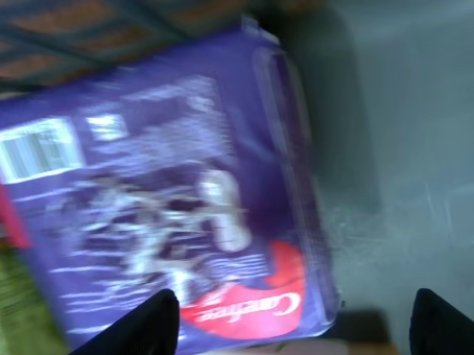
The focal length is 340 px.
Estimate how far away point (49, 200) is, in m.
0.127
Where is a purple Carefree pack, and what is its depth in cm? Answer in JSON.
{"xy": [162, 188], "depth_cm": 12.1}
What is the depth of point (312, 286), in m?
0.130
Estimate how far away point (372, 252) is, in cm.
18.6
